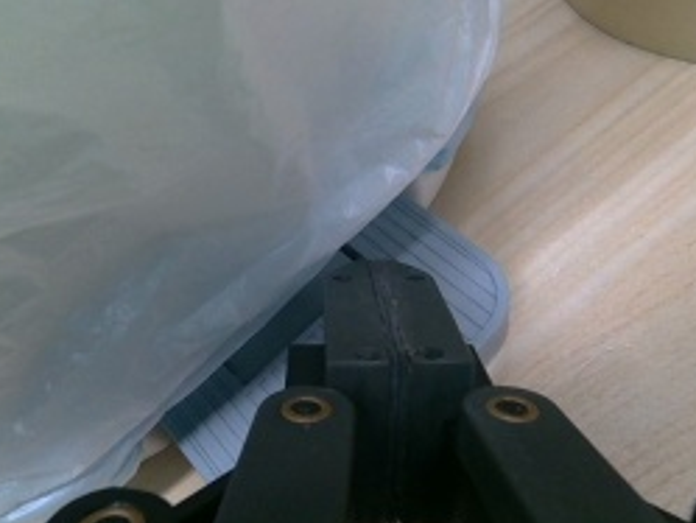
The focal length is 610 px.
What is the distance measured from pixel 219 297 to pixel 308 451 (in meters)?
0.040

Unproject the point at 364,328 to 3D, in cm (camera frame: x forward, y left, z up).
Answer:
(8.3, -0.2, -0.9)

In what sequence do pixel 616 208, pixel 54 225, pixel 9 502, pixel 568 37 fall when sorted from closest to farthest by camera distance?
pixel 54 225, pixel 9 502, pixel 616 208, pixel 568 37

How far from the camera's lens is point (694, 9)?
0.141 metres

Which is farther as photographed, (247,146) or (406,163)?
(406,163)

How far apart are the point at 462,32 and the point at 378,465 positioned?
0.068 meters

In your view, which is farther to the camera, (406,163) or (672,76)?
(672,76)

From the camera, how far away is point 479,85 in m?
0.105

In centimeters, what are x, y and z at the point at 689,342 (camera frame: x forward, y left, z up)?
(11.2, -6.2, -1.5)

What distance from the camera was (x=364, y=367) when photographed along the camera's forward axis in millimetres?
76

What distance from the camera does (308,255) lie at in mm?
98

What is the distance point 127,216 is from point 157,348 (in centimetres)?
3.2

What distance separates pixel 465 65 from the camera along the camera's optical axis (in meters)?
0.101

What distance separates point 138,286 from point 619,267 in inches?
3.71

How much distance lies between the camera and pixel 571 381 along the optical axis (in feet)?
0.375

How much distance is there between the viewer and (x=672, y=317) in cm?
11.6

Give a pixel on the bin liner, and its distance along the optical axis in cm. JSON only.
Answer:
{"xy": [79, 213], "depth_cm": 6.1}

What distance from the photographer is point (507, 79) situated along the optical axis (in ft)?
0.559

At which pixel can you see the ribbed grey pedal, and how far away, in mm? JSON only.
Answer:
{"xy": [468, 286], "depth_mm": 119}
